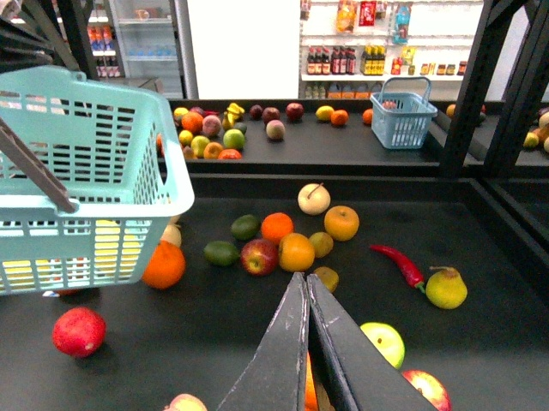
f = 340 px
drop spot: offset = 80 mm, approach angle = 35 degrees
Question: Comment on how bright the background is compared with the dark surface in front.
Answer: The background is brightly lit, with a very white panel, while the surface in front is much darker.

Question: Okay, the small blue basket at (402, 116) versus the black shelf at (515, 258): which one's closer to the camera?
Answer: It looks like the black shelf is nearer.

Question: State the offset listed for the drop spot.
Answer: The offset for the drop spot is 80 mm.

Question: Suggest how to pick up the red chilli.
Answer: Pinch it gently around the middle.

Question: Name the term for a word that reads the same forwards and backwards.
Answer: A palindrome

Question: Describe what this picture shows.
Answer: Assorted fruit and a red chilli are scattered on a dark surface beside a pale blue-green basket, with more produce, another basket and stocked shelves behind.

